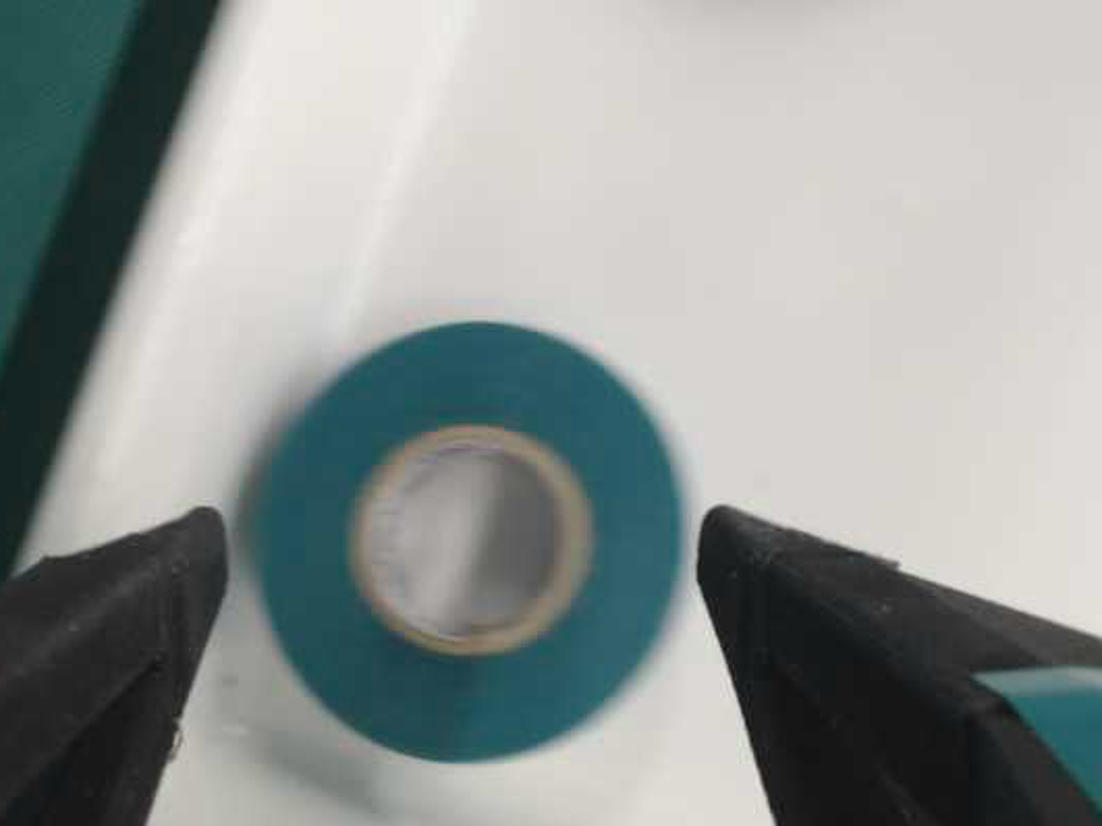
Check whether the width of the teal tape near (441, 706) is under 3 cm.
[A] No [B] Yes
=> A
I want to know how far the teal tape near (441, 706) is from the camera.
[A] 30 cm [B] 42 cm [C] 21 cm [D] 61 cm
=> C
